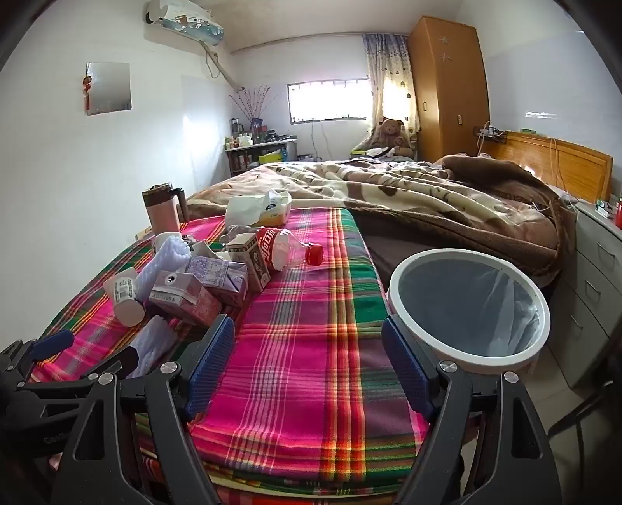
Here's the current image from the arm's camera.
Question: Give me the range from the camera to the spot at pixel (320, 242). In centimeters, please. Roughly is fine. Digits only.
Answer: 42

Question: Give the pixel coordinates of a white lined trash bin.
Answer: (469, 306)

